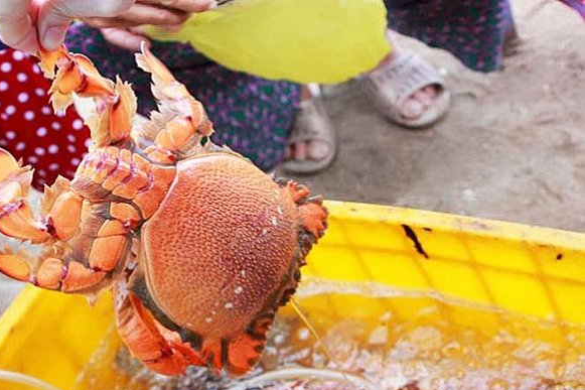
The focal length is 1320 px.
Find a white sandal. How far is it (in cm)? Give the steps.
Pixel: (404, 87)
Edges: (363, 75), (448, 106)
Apparent size = sqrt((448 - 363)^2 + (106 - 75)^2) = 90 px
True size: about 14.0 cm
Distance from the camera = focal length * true size / apparent size = 1320 * 14.0 / 90 = 205.3 cm
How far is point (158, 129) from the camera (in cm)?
122.4
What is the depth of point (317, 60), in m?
1.530
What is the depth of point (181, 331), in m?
1.238
